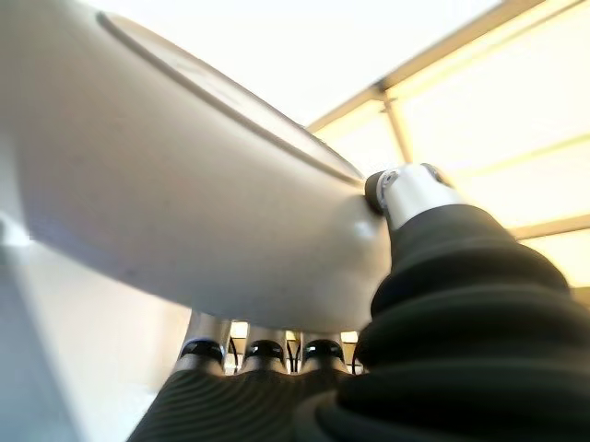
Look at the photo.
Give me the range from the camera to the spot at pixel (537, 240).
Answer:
Maybe 62.3 cm.
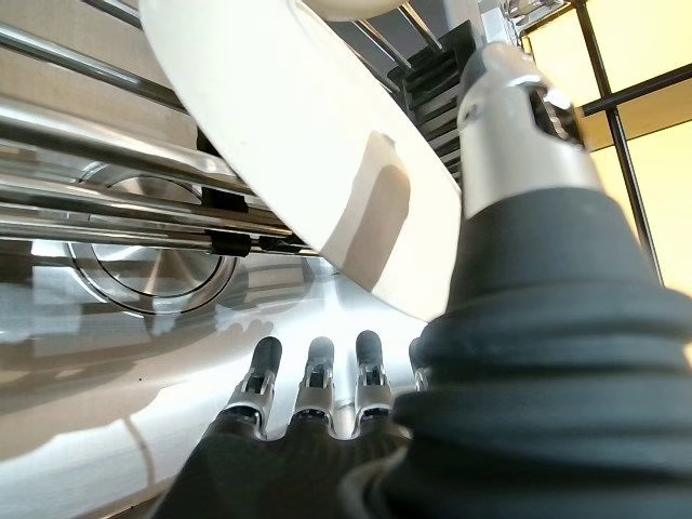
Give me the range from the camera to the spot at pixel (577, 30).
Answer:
Maybe 36.3 cm.
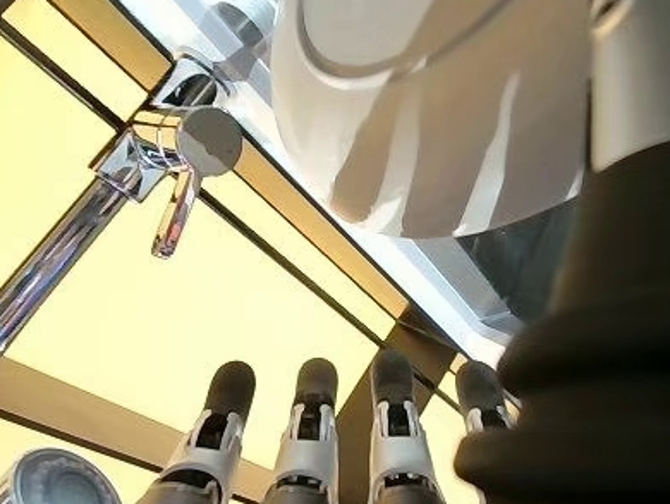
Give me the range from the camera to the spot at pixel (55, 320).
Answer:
Maybe 43.1 cm.
